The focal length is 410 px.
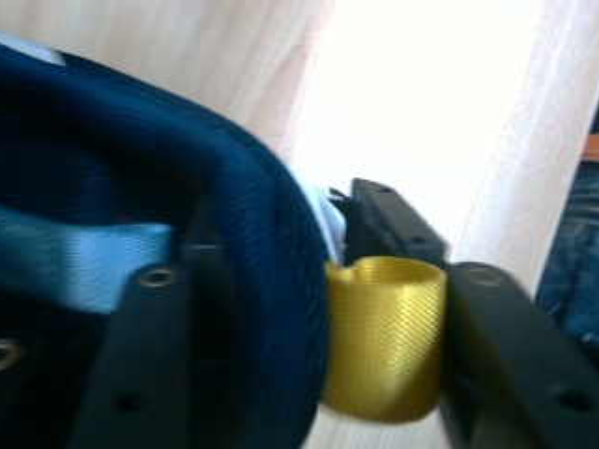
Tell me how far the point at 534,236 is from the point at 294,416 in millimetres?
140

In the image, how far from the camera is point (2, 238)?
0.308ft

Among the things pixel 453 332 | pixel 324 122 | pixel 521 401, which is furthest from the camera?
pixel 324 122

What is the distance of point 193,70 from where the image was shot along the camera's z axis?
5.92 inches

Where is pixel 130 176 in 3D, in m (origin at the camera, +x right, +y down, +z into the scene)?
(-0.047, -0.013, 0.110)

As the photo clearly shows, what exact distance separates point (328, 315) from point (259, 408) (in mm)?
20

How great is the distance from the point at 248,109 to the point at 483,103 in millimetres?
94

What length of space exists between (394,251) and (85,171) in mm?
81

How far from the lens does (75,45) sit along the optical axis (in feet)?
0.472

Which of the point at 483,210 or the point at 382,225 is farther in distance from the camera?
the point at 483,210

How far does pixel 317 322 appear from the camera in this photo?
75 millimetres

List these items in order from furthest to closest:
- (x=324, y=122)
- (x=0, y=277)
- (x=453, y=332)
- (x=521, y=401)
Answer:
1. (x=324, y=122)
2. (x=0, y=277)
3. (x=453, y=332)
4. (x=521, y=401)

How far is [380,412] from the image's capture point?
7.4 cm

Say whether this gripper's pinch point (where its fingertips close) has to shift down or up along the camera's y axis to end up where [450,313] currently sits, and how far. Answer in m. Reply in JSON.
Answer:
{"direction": "down", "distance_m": 0.021}

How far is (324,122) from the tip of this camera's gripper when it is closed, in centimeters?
6.2

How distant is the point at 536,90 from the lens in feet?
0.562

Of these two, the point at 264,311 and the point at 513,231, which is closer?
the point at 264,311

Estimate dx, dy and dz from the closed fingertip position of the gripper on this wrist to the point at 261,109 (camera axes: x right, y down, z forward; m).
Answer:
(-0.011, -0.039, 0.046)

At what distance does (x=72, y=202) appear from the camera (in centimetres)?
10.4

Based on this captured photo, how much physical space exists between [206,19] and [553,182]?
151 mm

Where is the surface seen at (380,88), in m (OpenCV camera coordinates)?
(0.031, -0.053, 0.161)

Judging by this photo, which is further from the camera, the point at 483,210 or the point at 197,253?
the point at 483,210

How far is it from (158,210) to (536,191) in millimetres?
147

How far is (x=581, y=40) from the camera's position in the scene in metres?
0.175

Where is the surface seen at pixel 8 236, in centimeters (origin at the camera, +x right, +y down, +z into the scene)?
(-7.2, 0.3, 9.4)

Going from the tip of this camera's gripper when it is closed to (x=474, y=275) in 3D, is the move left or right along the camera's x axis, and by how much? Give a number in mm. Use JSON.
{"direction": "right", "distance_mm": 37}

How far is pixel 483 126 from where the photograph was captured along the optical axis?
0.549 feet
